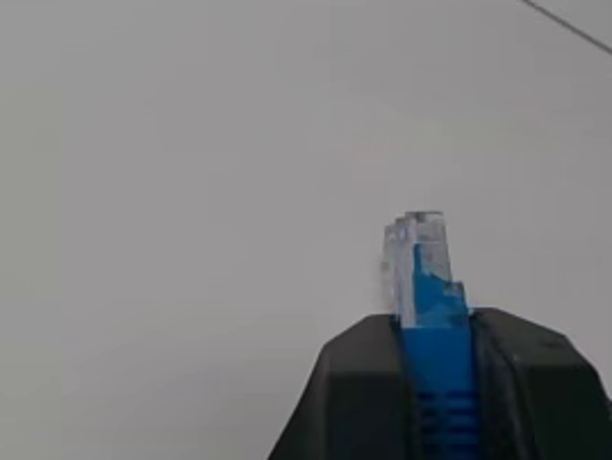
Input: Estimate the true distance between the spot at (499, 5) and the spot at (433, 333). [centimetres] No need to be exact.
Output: approx 14 cm
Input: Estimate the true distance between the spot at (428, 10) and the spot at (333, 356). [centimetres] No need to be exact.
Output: approx 14 cm
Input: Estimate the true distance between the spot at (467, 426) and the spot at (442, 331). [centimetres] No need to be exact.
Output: approx 1 cm
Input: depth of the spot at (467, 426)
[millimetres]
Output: The depth is 84 mm.
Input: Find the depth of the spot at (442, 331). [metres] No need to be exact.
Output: Roughly 0.09 m.
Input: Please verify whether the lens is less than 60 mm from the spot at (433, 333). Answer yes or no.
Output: no
